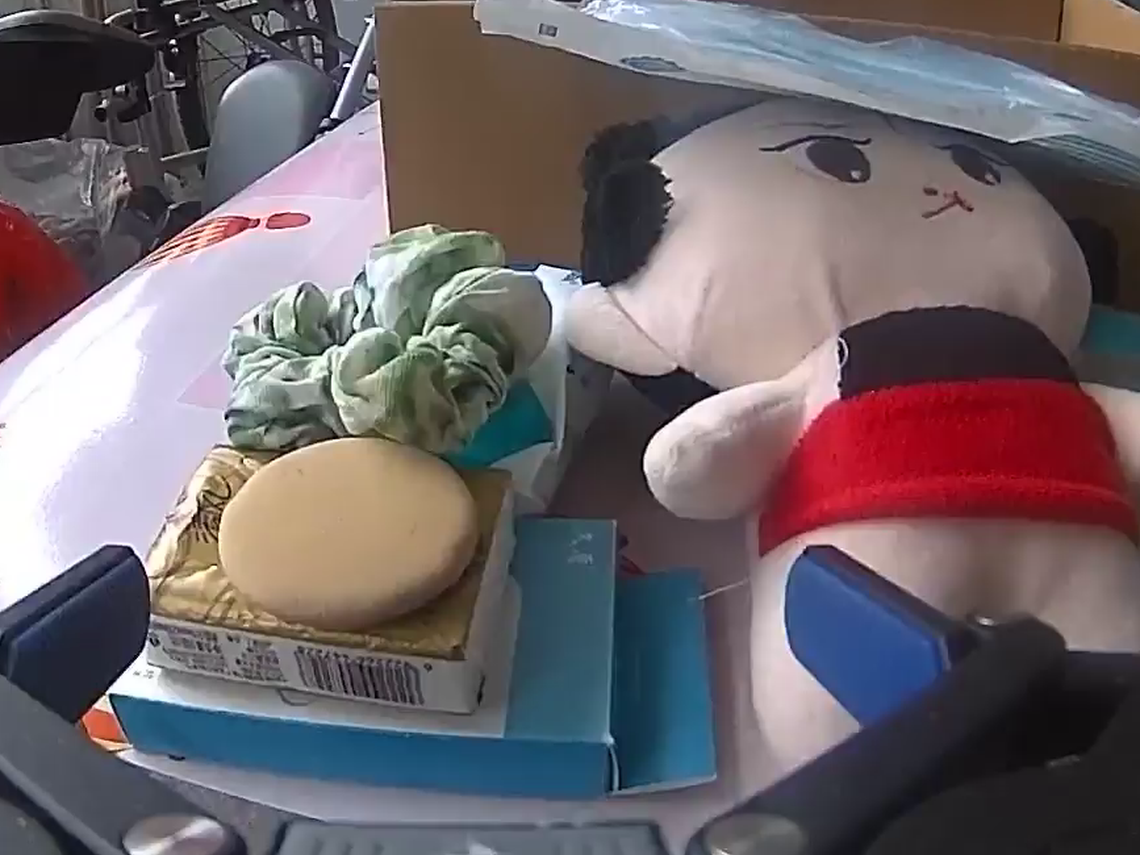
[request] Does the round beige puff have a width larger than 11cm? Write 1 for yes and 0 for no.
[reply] 0
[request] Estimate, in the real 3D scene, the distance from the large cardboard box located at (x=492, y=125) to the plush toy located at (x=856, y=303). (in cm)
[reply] About 18.7cm.
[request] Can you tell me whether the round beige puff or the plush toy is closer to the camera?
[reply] The round beige puff.
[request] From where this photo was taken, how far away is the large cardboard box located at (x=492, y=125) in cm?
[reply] About 37.0cm.
